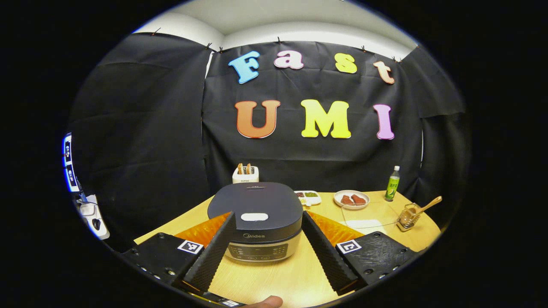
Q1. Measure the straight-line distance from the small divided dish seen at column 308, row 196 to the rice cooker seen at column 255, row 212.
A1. Somewhere around 20.1in.

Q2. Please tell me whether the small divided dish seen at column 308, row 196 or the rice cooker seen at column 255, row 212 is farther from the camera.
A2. Looks like the small divided dish.

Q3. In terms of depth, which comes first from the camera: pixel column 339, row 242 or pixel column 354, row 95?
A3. The closer one is pixel column 339, row 242.

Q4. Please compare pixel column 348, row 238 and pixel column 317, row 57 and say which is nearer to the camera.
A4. Pixel column 348, row 238 is closer to the camera.

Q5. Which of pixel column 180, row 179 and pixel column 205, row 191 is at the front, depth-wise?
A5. Pixel column 180, row 179, by the look of it.

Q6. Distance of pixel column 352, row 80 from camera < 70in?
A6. Yes.

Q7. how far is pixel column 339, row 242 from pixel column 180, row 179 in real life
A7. Close to 38.4in.

